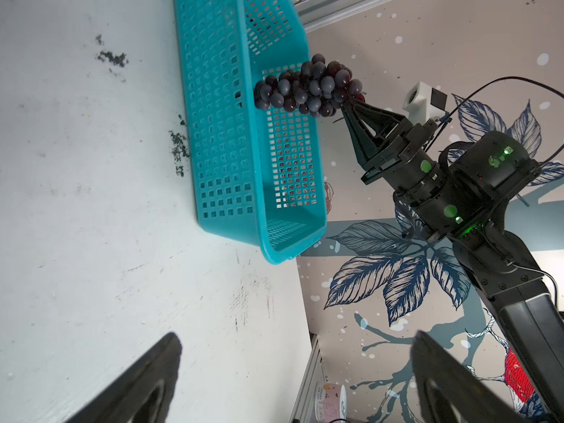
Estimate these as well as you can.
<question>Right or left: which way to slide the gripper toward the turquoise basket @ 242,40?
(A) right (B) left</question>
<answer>B</answer>
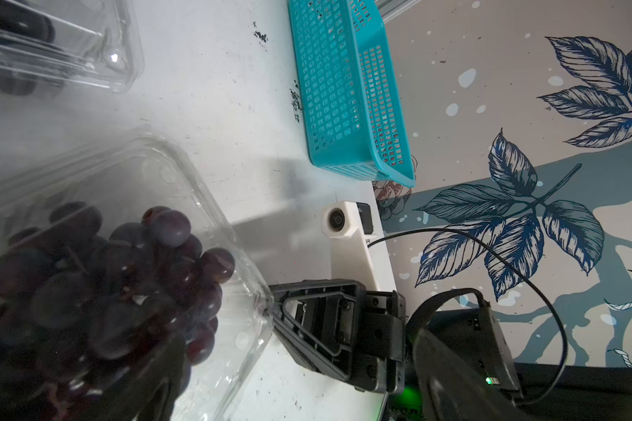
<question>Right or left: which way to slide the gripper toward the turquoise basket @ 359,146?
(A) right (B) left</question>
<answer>A</answer>
